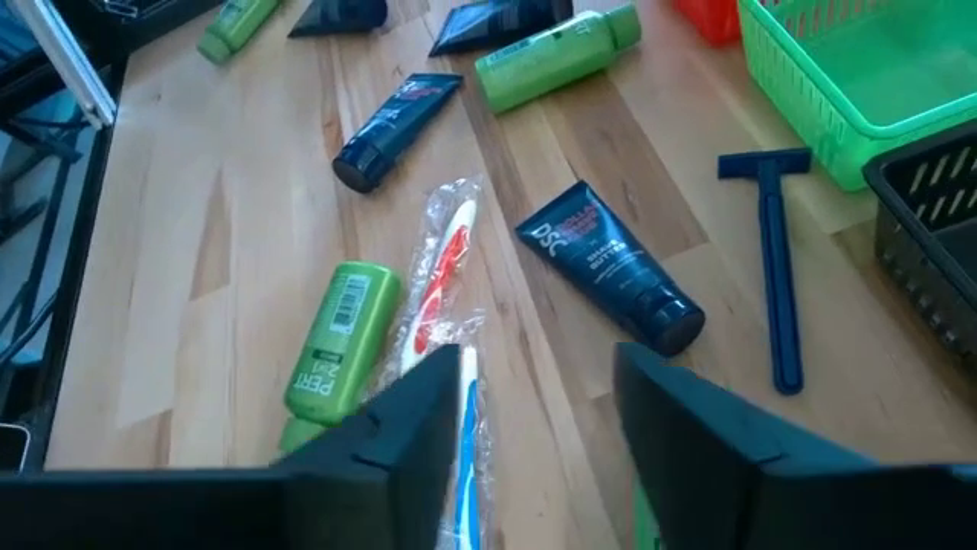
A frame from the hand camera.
What's the camera's distance to the wrapped toothbrush seen at x=432, y=291?
Options: 13.5 centimetres | 25.0 centimetres
Answer:
25.0 centimetres
What's the camera's distance to the navy tube seen at x=612, y=263?
Options: 21.2 centimetres | 12.1 centimetres
Answer:
21.2 centimetres
What's the camera's distance to the blue razor seen at x=776, y=262?
Options: 53.5 centimetres | 33.0 centimetres | 20.3 centimetres
Answer:
20.3 centimetres
What's the camera's distance to the green bottle seen at x=339, y=339?
Options: 194.7 centimetres | 47.8 centimetres | 23.7 centimetres | 96.5 centimetres
Answer:
23.7 centimetres
Is the navy tube seen at x=612, y=263 small enough across to fit a 6 centimetres opening?
Options: Yes | No
Answer:
Yes
What is the Euclidean distance between the wrapped toothbrush seen at x=432, y=291 and the blue razor seen at x=776, y=262?
Options: 23.6 centimetres | 15.5 centimetres
Answer:
15.5 centimetres
